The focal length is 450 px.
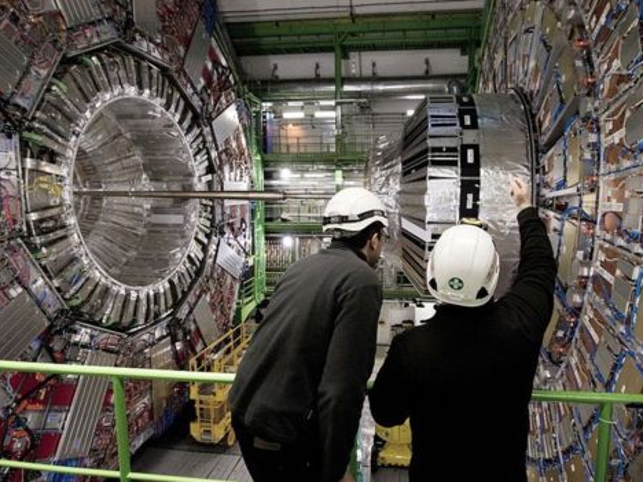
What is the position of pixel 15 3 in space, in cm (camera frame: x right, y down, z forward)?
(-210, -164, 322)

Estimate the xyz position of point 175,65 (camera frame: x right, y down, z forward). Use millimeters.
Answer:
(-1609, -1945, 5079)

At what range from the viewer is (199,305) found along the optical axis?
219 inches

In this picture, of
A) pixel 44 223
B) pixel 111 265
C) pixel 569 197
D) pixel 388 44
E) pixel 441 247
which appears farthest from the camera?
pixel 388 44

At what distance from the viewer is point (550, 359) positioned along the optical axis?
88.9 inches

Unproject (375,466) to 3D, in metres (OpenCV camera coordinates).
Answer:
(0.73, 3.01, 6.00)

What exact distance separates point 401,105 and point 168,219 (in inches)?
211

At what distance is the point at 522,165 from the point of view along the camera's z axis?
2.36 meters

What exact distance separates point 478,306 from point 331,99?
7467 millimetres

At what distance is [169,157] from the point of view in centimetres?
549

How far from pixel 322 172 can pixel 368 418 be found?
4592 mm

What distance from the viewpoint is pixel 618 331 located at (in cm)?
159

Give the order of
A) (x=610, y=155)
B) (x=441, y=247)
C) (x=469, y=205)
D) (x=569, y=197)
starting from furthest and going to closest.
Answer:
(x=469, y=205) → (x=569, y=197) → (x=610, y=155) → (x=441, y=247)

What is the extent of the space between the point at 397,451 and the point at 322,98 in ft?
19.5

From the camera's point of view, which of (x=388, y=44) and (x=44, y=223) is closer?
(x=44, y=223)

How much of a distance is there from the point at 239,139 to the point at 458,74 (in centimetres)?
416

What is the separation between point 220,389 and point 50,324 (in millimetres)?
2761

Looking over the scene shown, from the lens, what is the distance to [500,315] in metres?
1.27

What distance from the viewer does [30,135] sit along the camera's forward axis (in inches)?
128

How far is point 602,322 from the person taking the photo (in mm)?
1738

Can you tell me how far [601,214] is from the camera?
1.72 meters

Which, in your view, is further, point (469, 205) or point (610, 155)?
point (469, 205)

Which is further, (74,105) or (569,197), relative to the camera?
(74,105)
